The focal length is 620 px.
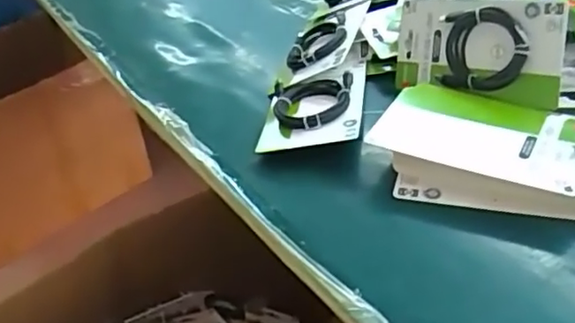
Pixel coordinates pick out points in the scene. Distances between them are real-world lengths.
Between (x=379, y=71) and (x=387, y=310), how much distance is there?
1.074 ft

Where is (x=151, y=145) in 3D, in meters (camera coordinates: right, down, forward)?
(-0.371, -0.047, 1.725)

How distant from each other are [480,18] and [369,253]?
26.5 centimetres

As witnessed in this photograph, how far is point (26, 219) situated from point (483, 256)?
62.50 inches

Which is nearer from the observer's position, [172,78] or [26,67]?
[172,78]

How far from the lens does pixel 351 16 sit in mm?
756

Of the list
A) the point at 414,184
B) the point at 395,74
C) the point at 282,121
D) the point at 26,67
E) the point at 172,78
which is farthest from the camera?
the point at 26,67

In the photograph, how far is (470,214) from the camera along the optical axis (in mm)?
520

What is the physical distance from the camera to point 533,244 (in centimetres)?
48.9

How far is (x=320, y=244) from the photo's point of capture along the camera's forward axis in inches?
20.42

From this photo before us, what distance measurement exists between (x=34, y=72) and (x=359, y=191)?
4.153ft

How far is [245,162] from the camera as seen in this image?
0.609m

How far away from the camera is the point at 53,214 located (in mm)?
1791

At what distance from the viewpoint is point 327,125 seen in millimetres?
609

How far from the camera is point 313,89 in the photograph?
26.27 inches

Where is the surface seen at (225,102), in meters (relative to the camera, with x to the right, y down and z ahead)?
(-0.070, -0.067, 0.706)

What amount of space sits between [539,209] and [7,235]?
162.8 centimetres

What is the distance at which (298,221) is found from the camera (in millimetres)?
544

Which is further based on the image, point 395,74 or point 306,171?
point 395,74

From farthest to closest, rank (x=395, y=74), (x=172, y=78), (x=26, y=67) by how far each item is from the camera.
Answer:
(x=26, y=67)
(x=172, y=78)
(x=395, y=74)

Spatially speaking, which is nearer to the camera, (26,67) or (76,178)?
(26,67)

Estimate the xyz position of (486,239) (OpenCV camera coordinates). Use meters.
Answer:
(0.159, 0.062, 0.497)

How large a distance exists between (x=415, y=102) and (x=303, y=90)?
0.417ft
